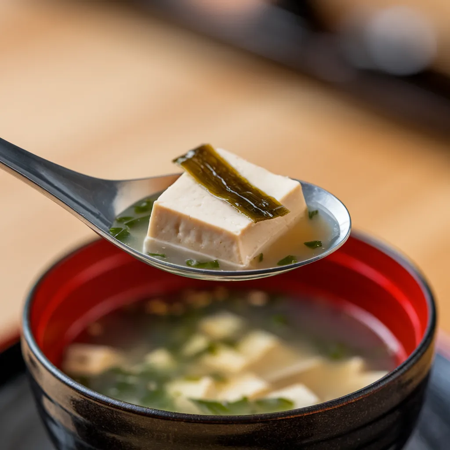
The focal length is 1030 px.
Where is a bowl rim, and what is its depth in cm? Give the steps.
Position in the image: (242, 419)
Edges: (47, 369), (434, 334)
Size in pixels = √((434 − 47)² + (369 − 334)²) = 389 px
Real size ≈ 9.9 cm
Depth = focal length × real size / size in pixels = 1030 × 9.9 / 389 = 26.2 cm
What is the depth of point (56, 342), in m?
0.332
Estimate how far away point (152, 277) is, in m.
0.364
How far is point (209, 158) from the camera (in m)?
0.301
